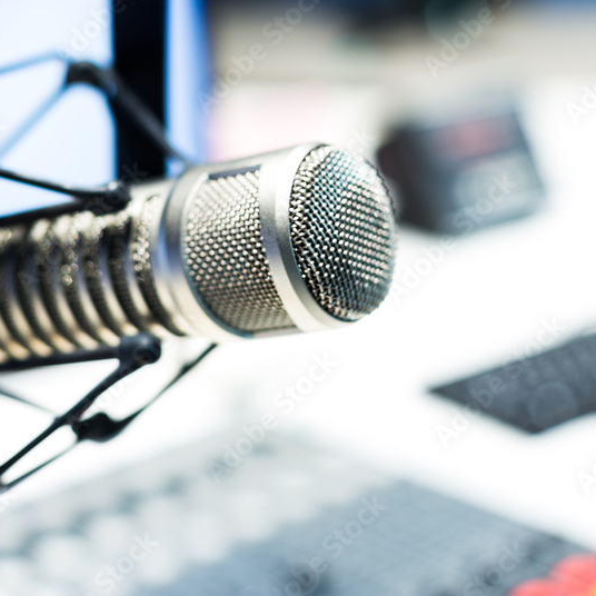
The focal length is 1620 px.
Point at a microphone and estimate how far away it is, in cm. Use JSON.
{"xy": [164, 264], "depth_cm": 46.9}
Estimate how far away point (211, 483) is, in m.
0.63
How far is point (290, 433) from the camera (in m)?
0.67
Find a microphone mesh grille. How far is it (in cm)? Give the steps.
Position in the image: (343, 232)
Edges: (329, 146), (356, 319)
Size in the image = √((356 − 329)² + (319 − 146)²) = 175 px
Real size ≈ 4.9 cm
Depth = focal length × real size ÷ size in the image = 1620 × 4.9 ÷ 175 = 45.4 cm
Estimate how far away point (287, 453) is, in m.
0.65
